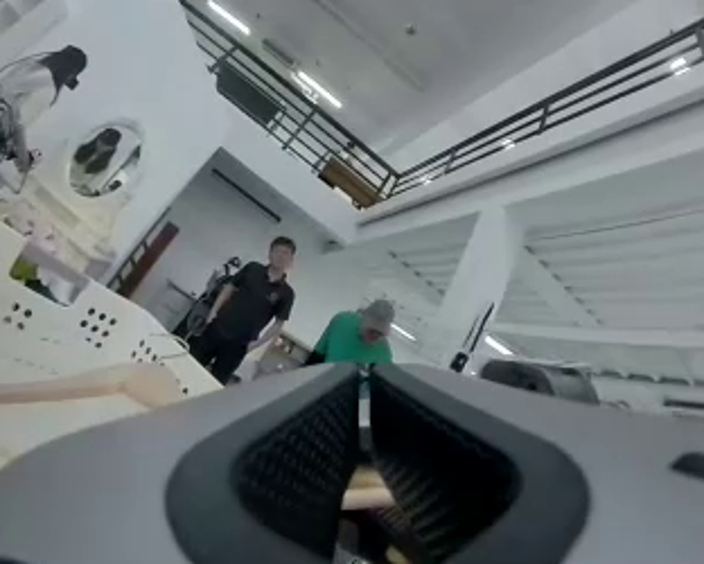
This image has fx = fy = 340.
Judging by eye, the surface at (445, 208) is 9.0 feet from the camera.
Comparing the surface at (326, 16) with the surface at (143, 118), the object at greater depth is the surface at (326, 16).
The surface at (628, 269) appears at a camera distance of 7.7 feet.
The depth gap between the surface at (172, 37) and the farther surface at (251, 98) is 6.1 feet.
The camera is separated from the surface at (612, 373) by 5.4 feet.
The straight-line distance between the surface at (143, 118) and the surface at (251, 98) is 7.4 feet.
